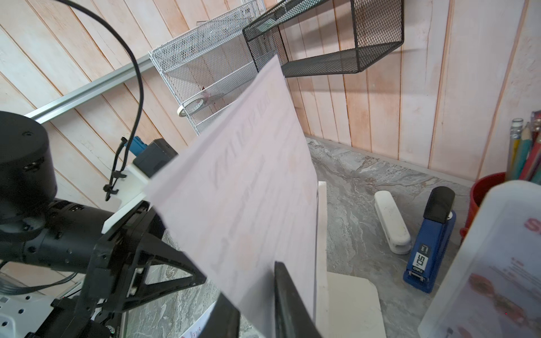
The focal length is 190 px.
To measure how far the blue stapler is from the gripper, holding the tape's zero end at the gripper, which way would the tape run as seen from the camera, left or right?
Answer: Right
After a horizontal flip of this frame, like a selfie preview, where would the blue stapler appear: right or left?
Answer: Left
